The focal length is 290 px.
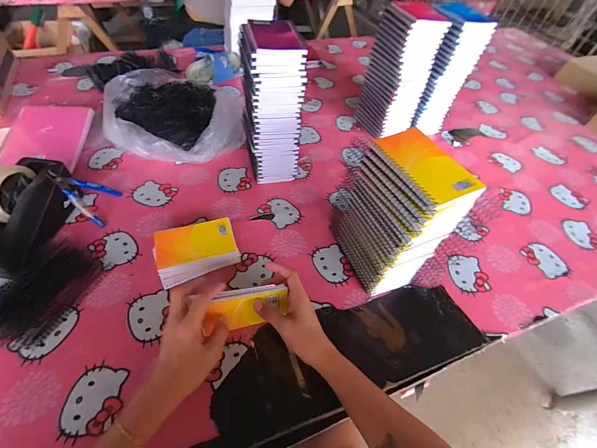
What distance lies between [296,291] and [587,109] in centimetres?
121.4

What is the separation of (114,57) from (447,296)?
1233 millimetres

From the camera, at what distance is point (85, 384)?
40.0cm

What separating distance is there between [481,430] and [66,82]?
6.471 ft

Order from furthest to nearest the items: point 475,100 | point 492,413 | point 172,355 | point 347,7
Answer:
point 347,7 → point 492,413 → point 475,100 → point 172,355

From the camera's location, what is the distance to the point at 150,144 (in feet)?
2.129

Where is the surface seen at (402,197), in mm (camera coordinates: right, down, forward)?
(132, -35, 381)

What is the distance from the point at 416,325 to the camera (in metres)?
0.501

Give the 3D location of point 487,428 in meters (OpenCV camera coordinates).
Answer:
(0.778, 0.845, 1.241)

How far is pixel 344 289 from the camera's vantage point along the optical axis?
0.534 metres

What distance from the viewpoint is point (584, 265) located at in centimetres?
62.1

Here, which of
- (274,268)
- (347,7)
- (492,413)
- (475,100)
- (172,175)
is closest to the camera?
(274,268)

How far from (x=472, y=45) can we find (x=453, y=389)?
126.3cm

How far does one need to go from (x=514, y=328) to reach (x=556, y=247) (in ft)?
0.830

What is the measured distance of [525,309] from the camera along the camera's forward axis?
1.805ft

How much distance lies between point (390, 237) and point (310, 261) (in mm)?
184

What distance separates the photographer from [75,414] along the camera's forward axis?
377mm

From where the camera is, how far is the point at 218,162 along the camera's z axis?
0.713 metres

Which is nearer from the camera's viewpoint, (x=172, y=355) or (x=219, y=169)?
(x=172, y=355)

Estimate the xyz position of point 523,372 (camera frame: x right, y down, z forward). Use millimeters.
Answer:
(1044, 690, 1403)

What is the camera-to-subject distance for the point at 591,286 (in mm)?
588

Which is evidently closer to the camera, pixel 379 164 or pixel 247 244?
pixel 379 164

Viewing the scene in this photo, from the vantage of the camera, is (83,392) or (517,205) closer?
(83,392)
